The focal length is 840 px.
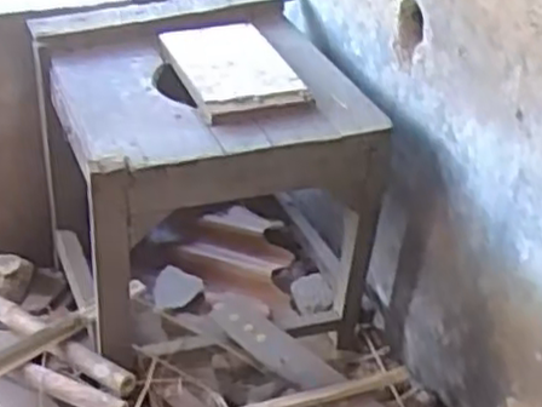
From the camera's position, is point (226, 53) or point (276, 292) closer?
point (226, 53)

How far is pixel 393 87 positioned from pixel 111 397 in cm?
61.1

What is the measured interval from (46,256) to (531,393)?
34.01 inches

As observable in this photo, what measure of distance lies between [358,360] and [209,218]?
15.80 inches

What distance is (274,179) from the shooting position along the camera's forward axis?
1146 millimetres

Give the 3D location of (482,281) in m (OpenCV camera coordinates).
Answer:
(0.288, 0.107, 1.166)

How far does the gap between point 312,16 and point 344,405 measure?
642 mm

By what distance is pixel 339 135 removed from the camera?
3.770ft

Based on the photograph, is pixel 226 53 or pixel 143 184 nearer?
pixel 143 184

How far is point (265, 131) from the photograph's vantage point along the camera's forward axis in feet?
3.740

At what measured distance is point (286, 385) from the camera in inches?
52.16

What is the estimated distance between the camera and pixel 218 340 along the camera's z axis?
1.320m

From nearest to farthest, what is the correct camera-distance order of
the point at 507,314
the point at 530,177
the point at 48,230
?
the point at 530,177 → the point at 507,314 → the point at 48,230

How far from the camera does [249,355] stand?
1.305 meters

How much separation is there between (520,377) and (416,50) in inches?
18.30

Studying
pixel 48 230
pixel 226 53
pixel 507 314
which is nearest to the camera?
pixel 507 314

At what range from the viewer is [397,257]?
4.454ft

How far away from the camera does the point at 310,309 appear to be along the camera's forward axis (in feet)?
4.714

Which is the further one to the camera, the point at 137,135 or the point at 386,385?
the point at 386,385

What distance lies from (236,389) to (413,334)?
297 mm

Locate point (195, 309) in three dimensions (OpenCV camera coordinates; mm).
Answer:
(-131, 183, 1447)

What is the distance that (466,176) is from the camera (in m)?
1.138

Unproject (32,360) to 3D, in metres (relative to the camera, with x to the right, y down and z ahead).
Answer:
(-0.360, 0.236, 1.245)
